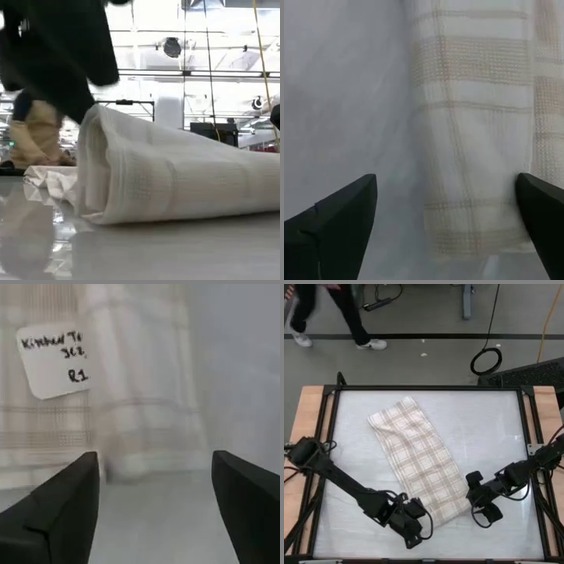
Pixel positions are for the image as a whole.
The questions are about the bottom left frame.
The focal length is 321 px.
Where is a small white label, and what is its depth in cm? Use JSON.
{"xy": [54, 361], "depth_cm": 15.6}
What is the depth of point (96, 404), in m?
0.15
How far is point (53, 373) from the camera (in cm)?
15.6
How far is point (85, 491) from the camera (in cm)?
8.2
